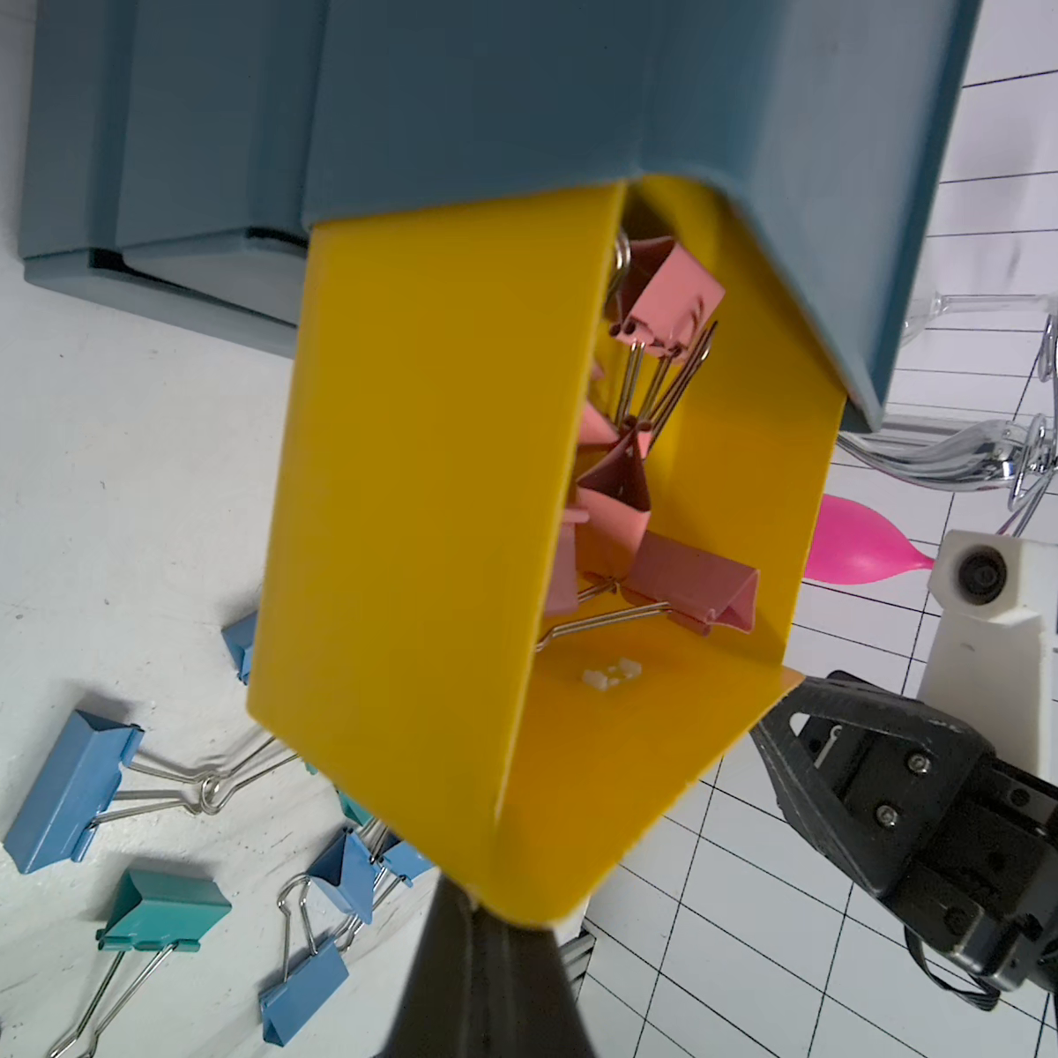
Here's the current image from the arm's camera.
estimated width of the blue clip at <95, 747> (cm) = 2.7
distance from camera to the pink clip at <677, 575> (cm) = 20.0
